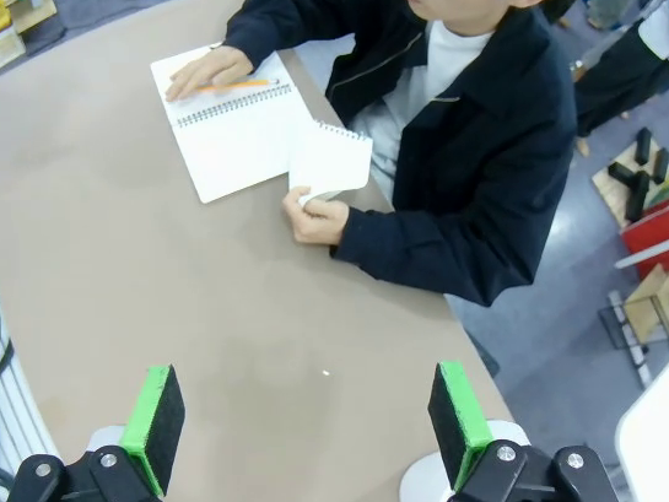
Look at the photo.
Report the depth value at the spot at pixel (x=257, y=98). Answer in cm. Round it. 68 cm
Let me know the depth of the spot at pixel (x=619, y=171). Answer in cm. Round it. 197 cm
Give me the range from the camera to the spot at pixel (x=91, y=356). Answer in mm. 529 mm
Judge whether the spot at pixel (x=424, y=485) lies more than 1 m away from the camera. no
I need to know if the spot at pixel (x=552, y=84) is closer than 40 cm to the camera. no
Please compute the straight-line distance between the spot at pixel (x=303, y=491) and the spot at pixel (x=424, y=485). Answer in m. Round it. 0.16 m
